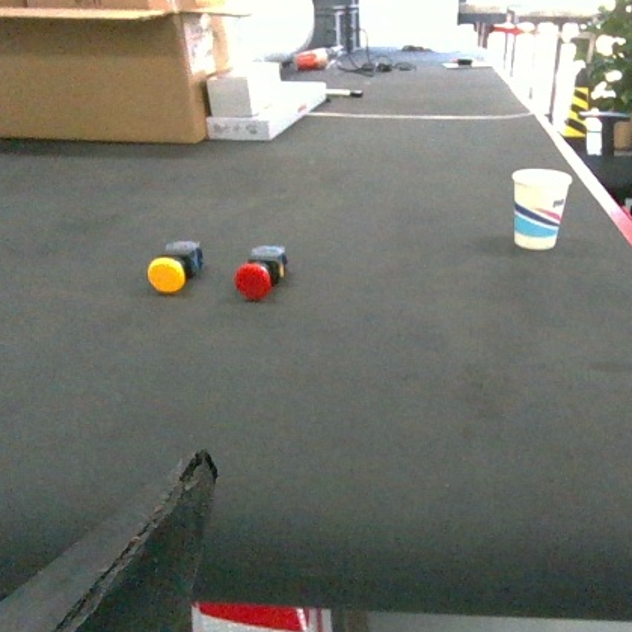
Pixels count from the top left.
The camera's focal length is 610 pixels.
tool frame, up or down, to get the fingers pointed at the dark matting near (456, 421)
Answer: Down
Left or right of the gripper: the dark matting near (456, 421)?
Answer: Right
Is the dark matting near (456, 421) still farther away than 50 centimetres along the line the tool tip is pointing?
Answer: No
